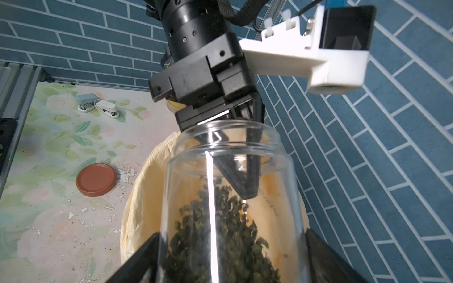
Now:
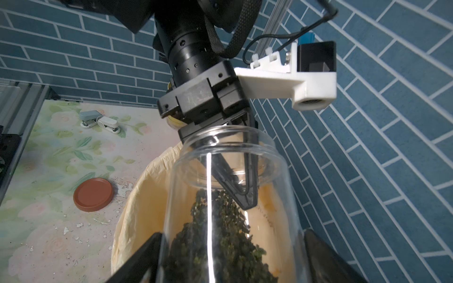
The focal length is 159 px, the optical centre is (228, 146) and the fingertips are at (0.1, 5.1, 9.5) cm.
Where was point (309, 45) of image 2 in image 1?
[340, 10]
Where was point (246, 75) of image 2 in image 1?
[254, 51]
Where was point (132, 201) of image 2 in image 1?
[138, 188]
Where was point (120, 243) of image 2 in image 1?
[129, 229]
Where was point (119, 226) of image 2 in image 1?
[126, 212]
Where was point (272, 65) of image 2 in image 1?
[289, 35]
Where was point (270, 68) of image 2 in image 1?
[286, 40]
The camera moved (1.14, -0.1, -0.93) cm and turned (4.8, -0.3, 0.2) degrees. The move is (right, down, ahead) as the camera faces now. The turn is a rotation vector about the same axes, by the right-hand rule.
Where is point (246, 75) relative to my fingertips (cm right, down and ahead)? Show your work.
Same point in image 1: (254, 51)
Lens distortion: small
With the camera's turn undone = (254, 51) rotated by (-4.8, 0.3, -0.2) degrees = (253, 68)
Disparity in x = 253 − 246 = 7 px, too small to triangulate
Estimated depth ≈ 12.8 cm
Right of the camera ≈ 1.4 cm
Down from the camera ≈ -5.3 cm
Offset = (right, down, depth) − fingertips = (1.4, -5.3, 12.8) − (0.1, 5.1, 9.5) = (1.3, -10.4, 3.3) cm
Between the fingers? no
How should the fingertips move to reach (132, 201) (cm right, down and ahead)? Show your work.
Same point in image 1: (138, 188)
Lens distortion: small
With the camera's turn undone = (138, 188) rotated by (-4.8, 0.3, -0.2) degrees = (137, 203)
Disparity in x = 137 − 132 = 5 px, too small to triangulate
Estimated depth ≈ 19.6 cm
Right of the camera ≈ -11.9 cm
Down from the camera ≈ 6.4 cm
Offset = (right, down, depth) − fingertips = (-11.9, 6.4, 19.6) − (0.1, 5.1, 9.5) = (-12.0, 1.3, 10.1) cm
Between the fingers? no
